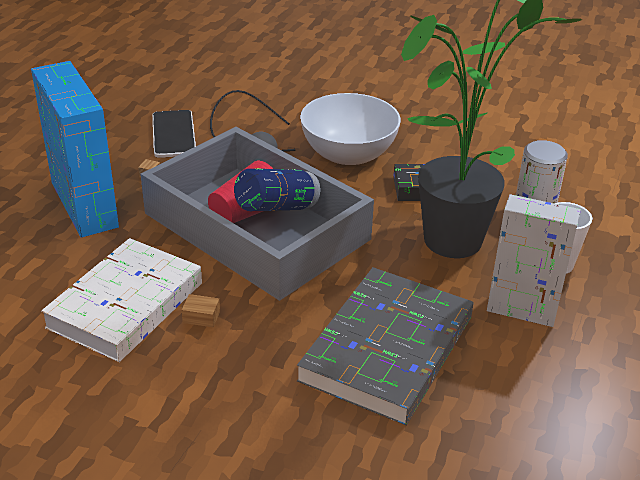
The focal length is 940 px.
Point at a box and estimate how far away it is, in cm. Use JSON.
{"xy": [76, 147], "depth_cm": 133.7}
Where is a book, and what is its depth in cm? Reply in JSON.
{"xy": [122, 299], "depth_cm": 127.0}
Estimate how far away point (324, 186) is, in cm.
144.2
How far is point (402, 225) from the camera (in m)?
1.47
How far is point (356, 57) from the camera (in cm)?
193.0
